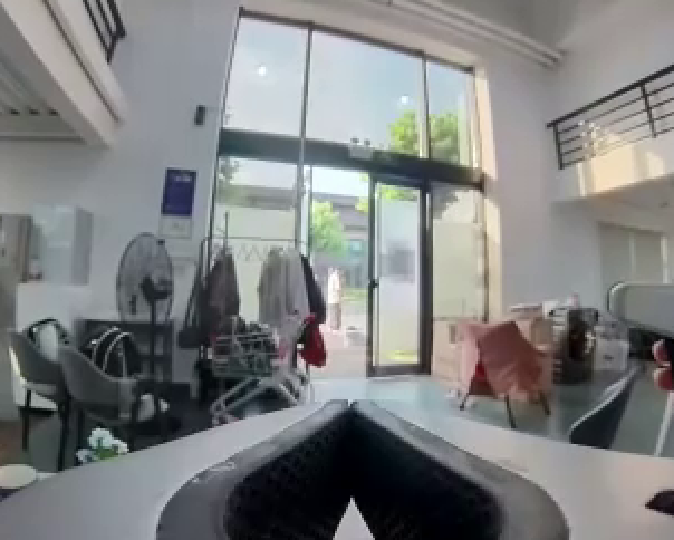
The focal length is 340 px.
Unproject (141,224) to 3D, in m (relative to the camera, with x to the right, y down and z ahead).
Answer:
(-1.865, -0.410, 2.961)

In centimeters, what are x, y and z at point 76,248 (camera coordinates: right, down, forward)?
(-228.7, -14.5, 256.8)

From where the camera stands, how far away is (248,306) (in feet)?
11.396

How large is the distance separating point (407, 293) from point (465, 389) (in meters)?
1.480

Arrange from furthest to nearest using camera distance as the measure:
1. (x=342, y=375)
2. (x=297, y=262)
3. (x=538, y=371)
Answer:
(x=342, y=375) → (x=297, y=262) → (x=538, y=371)

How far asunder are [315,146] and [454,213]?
203.1cm

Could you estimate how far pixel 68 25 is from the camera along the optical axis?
1500mm

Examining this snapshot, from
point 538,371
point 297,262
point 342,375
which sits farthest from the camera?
point 342,375

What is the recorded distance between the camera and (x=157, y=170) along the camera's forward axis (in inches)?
118.57

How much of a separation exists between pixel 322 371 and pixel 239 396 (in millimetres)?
1277

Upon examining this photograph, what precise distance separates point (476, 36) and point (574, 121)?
1.969 meters

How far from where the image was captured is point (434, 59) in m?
4.375

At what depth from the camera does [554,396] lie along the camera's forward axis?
9.907ft

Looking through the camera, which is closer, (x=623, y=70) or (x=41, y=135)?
(x=41, y=135)

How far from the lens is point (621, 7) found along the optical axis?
298.7cm

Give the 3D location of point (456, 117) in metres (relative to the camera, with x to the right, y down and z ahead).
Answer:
(1.753, -2.223, 4.484)

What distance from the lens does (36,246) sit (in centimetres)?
238.6

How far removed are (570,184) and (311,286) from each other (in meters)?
4.023

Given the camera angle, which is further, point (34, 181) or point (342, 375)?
point (342, 375)

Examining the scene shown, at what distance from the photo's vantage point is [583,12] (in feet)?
11.652

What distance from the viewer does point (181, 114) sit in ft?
10.123

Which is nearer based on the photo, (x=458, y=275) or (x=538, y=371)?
(x=538, y=371)

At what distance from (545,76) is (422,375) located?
5.174 metres
